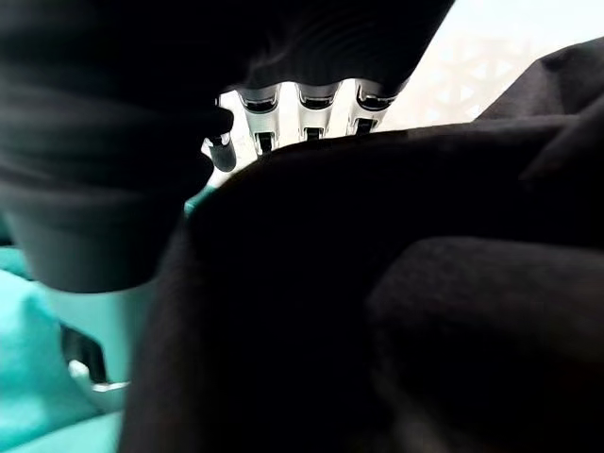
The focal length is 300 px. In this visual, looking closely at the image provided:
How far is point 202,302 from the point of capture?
0.066 metres

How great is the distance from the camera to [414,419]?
0.227ft

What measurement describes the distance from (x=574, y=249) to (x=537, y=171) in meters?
0.032

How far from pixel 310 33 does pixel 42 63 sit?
0.057 meters

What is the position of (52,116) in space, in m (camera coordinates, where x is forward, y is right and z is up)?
(0.068, -0.053, 0.028)

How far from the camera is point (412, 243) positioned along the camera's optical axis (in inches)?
3.51

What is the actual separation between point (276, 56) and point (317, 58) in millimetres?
12

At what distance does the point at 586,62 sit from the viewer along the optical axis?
0.163 meters

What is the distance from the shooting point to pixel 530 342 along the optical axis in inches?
2.46

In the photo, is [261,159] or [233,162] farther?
[233,162]

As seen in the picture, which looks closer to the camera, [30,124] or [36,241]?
[30,124]

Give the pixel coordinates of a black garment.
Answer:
[396,284]

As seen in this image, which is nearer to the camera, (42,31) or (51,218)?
(42,31)

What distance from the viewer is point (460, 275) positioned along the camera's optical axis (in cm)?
7.4

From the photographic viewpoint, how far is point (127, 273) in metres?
0.105

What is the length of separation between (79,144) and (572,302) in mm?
113

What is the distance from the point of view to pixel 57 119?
6.8 cm

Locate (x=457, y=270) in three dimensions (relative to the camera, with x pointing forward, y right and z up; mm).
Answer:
(75, 43, -7)
